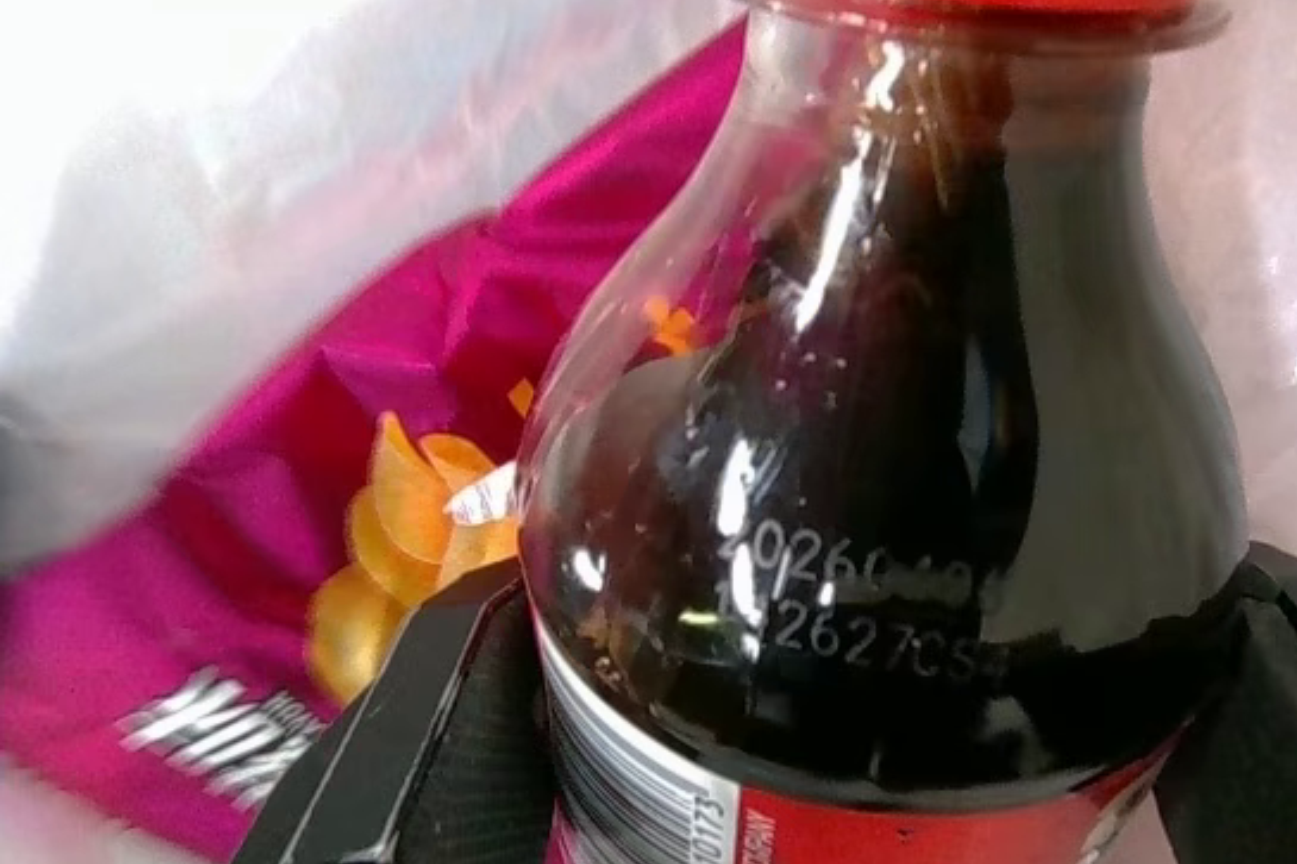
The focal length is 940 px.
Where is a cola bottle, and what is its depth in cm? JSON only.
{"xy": [900, 267], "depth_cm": 6.1}
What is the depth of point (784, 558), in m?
0.061
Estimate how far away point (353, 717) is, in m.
0.069
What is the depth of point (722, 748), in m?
0.062
